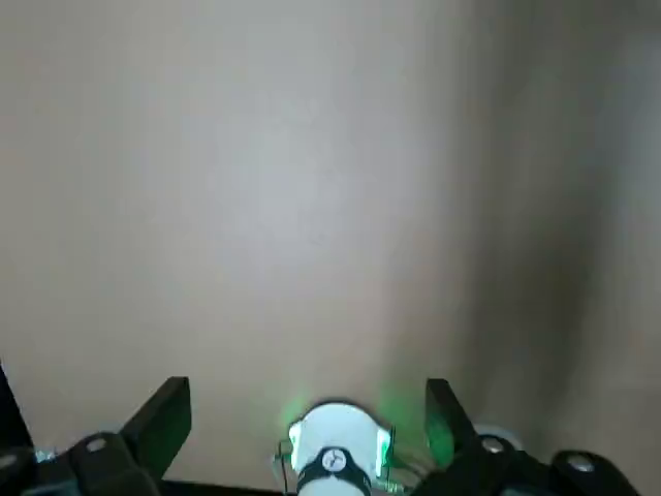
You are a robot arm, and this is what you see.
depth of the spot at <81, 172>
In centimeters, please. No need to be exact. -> I'd say 61 centimeters.
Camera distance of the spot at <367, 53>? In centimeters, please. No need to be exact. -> 51 centimeters or so.
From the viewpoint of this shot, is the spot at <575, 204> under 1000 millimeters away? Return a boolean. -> True
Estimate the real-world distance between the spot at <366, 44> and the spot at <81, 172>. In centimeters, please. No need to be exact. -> Looks like 46 centimeters.
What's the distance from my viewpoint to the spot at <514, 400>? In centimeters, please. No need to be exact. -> Maybe 70 centimeters.
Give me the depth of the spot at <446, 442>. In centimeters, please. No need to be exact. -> Looks like 11 centimeters.
